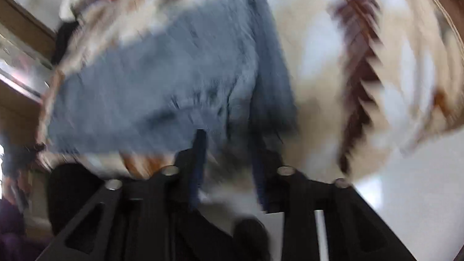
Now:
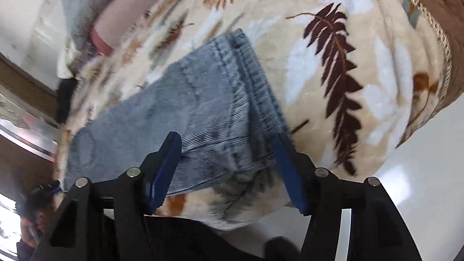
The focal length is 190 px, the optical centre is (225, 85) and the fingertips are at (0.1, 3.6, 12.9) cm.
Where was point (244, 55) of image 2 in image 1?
[260, 16]
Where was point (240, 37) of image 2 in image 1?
out of view
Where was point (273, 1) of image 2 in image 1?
out of view
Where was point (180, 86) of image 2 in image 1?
[184, 38]
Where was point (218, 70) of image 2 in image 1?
[229, 27]
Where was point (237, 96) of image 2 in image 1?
[245, 57]
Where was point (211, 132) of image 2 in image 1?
[209, 94]
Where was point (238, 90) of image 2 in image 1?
[247, 49]
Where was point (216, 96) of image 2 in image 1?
[222, 55]
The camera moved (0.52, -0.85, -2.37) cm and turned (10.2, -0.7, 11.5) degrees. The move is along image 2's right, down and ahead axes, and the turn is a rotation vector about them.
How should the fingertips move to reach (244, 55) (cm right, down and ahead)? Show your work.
In image 1: (260, 16)
Lens distortion: small
Without the rotation = (260, 16) rotated by (-10.2, 0.7, -11.5) degrees = (250, 47)
Shift in y = 47 − 55 = -8 px, too small to triangulate
Estimated depth ≈ 22.6 cm
Right of the camera = (x − centre x) × depth ÷ focal length = (244 − 225) × 22.6 ÷ 190 = 2.3 cm
Down from the camera = (y − centre y) × depth ÷ focal length = (55 − 85) × 22.6 ÷ 190 = -3.6 cm
From the fingertips = (right, down, depth) − fingertips = (2.3, -3.6, 22.6) − (0.1, 3.6, 12.9) = (2.2, -7.2, 9.7) cm
Between the fingers? no
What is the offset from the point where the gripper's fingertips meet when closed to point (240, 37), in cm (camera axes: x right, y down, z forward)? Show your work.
In image 1: out of view, so can't triangulate
Estimated depth ≈ 24.5 cm
Right of the camera ≈ 1.9 cm
Down from the camera ≈ -6.4 cm
From the fingertips = (right, down, depth) − fingertips = (1.9, -6.4, 24.5) − (0.1, 3.6, 12.9) = (1.8, -10.0, 11.6) cm
Between the fingers? no
